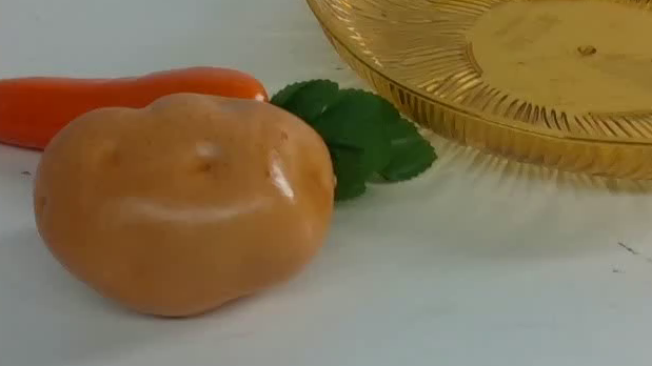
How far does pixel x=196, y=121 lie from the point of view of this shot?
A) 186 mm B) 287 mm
B)
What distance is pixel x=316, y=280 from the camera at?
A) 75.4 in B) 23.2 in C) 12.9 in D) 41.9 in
C)
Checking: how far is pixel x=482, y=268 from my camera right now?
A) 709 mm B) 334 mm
B)
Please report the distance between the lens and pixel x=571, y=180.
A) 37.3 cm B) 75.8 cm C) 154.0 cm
A)
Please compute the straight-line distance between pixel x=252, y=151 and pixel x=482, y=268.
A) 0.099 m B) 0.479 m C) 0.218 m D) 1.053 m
A)
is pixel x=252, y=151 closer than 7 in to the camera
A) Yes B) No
B)
